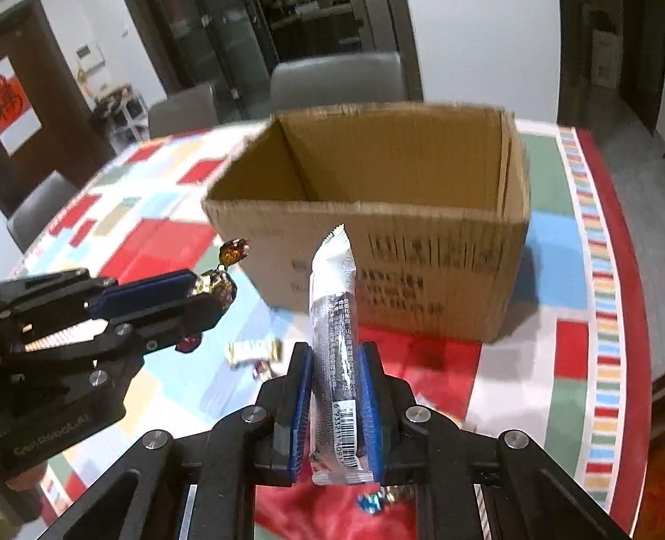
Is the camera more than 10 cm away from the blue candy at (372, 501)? Yes.
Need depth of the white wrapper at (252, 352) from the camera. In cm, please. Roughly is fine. 31 cm.
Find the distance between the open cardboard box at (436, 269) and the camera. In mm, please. 201 mm.
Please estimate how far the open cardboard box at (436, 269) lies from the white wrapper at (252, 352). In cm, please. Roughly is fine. 20 cm.
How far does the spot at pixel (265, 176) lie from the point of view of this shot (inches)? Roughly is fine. 12 in.
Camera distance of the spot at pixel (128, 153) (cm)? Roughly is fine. 97 cm.
